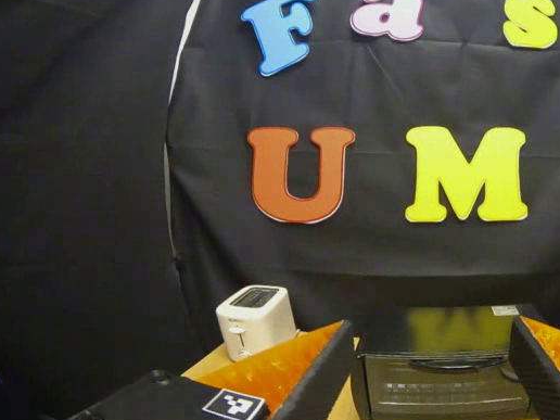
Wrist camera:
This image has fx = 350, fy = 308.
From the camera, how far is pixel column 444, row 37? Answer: Looks like 82cm.
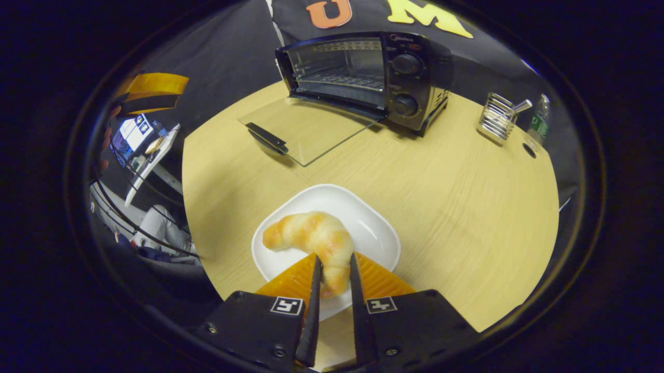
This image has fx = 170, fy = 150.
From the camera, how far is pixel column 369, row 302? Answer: Looks like 7cm.
